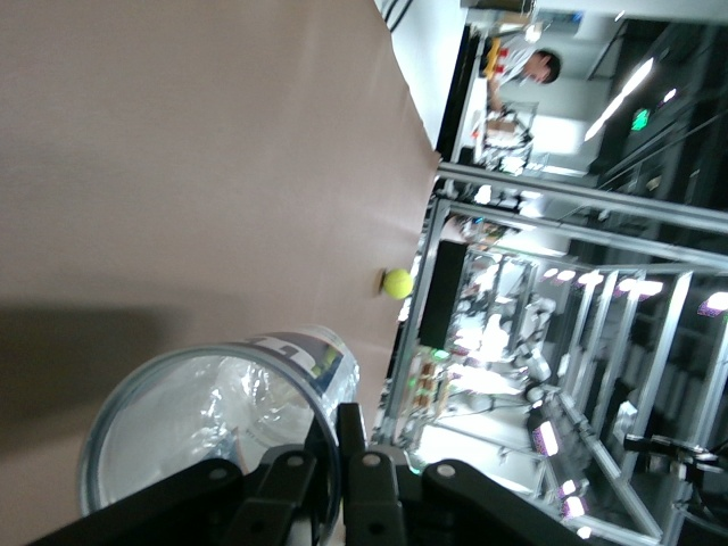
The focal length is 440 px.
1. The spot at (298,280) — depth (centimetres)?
Somewhere near 51.1 centimetres.
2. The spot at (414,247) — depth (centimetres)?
Somewhere near 128.9 centimetres.
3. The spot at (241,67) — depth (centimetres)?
Somewhere near 31.5 centimetres.
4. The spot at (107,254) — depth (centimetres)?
Somewhere near 24.0 centimetres.
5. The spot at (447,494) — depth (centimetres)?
Somewhere near 10.4 centimetres.
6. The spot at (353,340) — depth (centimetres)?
Somewhere near 84.3 centimetres.
